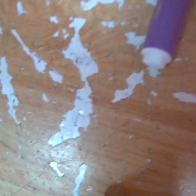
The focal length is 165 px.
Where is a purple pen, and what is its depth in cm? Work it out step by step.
Position in the image: (170, 14)
Edge pixels: (153, 13), (185, 24)
Size in the image = √((185 − 153)² + (24 − 13)²) = 34 px
Physical size ≈ 1.6 cm
Depth = focal length × physical size ÷ size in the image = 165 × 1.6 ÷ 34 = 7.8 cm
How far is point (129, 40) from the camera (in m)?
0.09
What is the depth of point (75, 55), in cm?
9.5
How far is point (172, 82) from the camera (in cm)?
9.1
